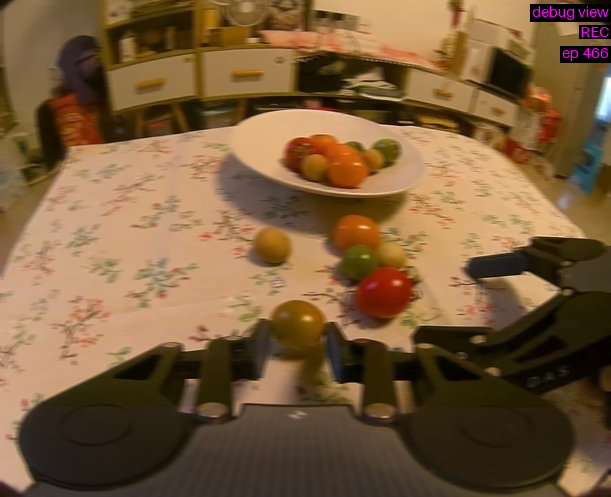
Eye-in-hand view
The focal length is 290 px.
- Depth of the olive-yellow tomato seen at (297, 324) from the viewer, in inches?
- 5.7 in
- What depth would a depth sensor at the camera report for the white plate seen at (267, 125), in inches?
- 12.5 in
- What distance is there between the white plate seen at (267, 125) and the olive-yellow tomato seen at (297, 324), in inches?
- 10.4 in
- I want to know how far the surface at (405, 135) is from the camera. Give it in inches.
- 16.7 in
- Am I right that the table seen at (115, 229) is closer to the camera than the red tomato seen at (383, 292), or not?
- no
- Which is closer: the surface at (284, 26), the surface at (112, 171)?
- the surface at (112, 171)
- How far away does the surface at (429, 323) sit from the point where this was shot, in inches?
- 7.4 in
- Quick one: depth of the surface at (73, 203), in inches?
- 10.0 in
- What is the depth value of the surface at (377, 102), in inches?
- 45.8 in
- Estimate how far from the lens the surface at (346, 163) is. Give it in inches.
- 9.4 in
